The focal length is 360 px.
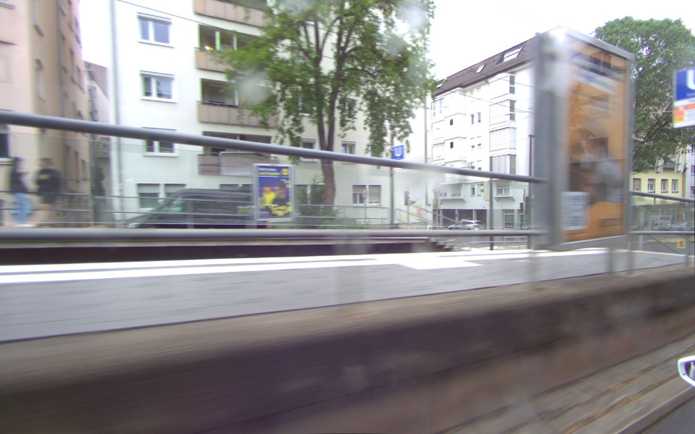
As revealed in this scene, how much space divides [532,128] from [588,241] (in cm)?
113

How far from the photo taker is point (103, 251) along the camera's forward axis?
907 centimetres

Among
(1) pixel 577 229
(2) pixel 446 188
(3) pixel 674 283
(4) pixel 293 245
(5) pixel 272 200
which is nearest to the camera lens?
(1) pixel 577 229

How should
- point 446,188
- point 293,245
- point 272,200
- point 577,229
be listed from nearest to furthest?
point 577,229
point 293,245
point 272,200
point 446,188

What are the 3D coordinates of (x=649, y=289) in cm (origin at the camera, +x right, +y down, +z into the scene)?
(310, 70, 369)

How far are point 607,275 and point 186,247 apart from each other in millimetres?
9502

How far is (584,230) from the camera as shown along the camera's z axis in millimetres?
3380

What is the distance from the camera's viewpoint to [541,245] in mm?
3130

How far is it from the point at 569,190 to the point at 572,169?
183mm

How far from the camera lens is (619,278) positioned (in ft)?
11.5

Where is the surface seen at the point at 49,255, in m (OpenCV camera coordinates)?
(-7.12, 0.82, 8.43)

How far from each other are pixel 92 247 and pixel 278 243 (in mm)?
4733

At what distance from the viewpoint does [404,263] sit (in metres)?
3.83

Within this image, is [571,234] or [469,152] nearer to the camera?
[571,234]

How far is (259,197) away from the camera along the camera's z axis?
1202 cm

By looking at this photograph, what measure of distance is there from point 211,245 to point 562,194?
359 inches

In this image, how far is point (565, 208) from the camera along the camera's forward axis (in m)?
3.15

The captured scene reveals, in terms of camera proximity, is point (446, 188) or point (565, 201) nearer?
point (565, 201)

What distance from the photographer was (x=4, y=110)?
1.26m

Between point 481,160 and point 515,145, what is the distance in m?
4.58

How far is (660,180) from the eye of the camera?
45333 mm

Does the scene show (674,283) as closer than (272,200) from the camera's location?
Yes

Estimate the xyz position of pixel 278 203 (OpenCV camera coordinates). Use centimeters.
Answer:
(-248, -55, 1240)
